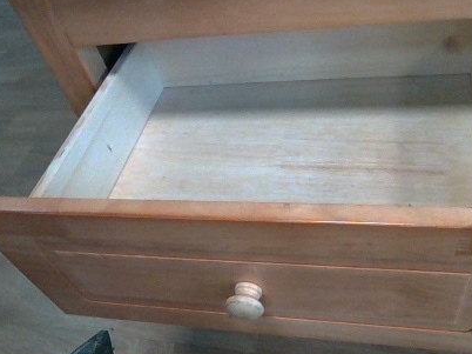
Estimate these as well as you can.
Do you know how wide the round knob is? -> around 2.0 cm
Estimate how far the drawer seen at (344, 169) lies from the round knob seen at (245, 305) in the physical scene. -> around 17.7 cm
